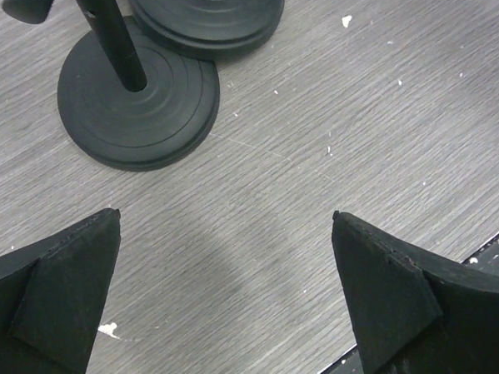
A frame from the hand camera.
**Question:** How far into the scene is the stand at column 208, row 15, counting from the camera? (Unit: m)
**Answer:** around 0.238 metres

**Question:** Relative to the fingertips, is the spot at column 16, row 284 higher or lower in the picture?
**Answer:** lower

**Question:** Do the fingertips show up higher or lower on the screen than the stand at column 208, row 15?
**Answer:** lower

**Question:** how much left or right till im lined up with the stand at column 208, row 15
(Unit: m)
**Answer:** left: 0.013 metres

